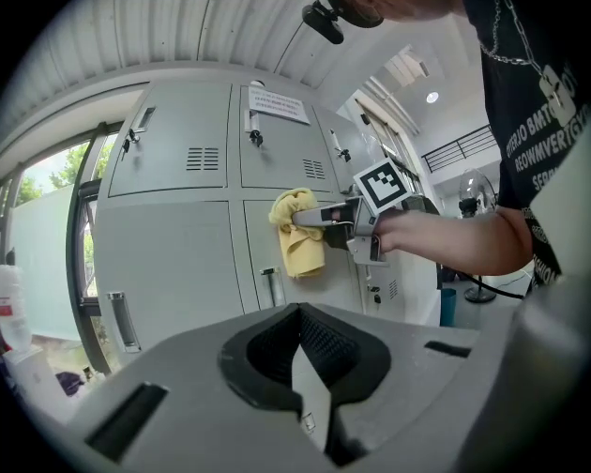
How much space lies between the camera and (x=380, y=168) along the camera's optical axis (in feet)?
0.565

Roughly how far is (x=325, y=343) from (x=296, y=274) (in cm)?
19.6

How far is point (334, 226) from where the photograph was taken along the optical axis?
269 millimetres

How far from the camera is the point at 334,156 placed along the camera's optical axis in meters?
0.443

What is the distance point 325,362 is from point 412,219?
0.723 feet

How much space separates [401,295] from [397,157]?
372.2 cm

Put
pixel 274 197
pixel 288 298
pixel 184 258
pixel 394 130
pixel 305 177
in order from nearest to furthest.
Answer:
pixel 184 258
pixel 288 298
pixel 274 197
pixel 305 177
pixel 394 130

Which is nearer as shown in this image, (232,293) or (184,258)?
(184,258)

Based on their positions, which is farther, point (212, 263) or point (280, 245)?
point (280, 245)

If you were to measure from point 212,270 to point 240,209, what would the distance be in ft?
0.429

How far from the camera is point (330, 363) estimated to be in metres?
0.063

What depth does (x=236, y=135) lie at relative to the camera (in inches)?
11.68

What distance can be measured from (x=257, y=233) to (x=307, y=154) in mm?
288

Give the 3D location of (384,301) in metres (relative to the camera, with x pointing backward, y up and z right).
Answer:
(-0.444, -0.240, 0.323)

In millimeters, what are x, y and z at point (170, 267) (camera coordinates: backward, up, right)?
(-192, -54, -212)

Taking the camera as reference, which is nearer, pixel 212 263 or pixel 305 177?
pixel 212 263

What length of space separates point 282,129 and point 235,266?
40.7 centimetres

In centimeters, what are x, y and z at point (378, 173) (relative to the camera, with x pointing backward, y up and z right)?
(-17.4, 8.9, 11.7)

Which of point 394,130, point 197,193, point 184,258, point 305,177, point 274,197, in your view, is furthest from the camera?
point 394,130

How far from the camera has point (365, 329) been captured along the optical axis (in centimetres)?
6.2

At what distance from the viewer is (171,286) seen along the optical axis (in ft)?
0.612

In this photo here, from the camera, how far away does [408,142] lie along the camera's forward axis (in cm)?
350.5

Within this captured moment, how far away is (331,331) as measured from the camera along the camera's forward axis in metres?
0.066
